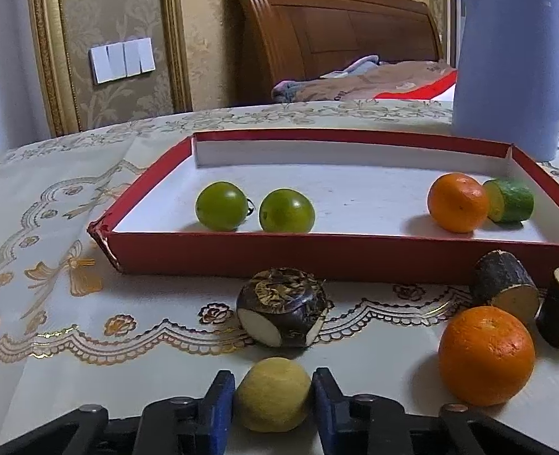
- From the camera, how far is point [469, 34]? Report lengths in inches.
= 17.1
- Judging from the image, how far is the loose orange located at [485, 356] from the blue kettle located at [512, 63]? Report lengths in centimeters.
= 40.3
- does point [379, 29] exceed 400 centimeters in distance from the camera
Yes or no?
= No.
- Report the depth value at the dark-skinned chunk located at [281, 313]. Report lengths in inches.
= 7.0
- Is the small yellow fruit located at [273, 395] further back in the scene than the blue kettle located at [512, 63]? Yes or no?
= No.
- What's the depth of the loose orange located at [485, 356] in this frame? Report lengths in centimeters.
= 13.9
